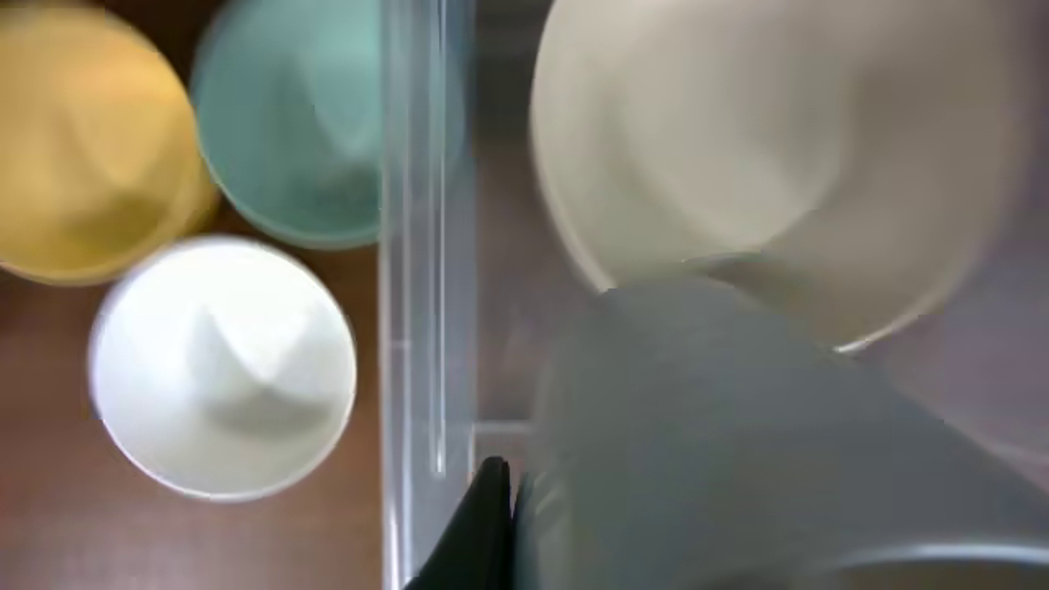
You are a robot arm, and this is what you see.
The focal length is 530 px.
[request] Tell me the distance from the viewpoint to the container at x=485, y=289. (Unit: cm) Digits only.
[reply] 29.0
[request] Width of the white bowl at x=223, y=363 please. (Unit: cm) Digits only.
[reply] 12.0
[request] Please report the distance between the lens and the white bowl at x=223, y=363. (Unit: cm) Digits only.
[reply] 28.4
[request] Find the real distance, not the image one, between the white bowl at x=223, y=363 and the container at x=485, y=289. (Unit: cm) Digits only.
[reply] 14.6
